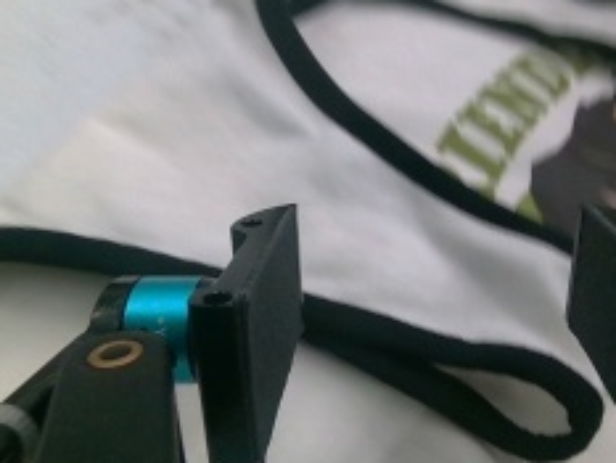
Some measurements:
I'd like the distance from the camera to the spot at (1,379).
about 12.5 centimeters
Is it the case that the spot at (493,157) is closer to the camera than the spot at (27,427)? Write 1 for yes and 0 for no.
0
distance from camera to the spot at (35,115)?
about 17.0 centimeters
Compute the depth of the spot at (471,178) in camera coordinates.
about 18.1 centimeters
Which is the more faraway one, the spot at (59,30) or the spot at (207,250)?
the spot at (59,30)
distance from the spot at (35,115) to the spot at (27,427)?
about 12.4 centimeters
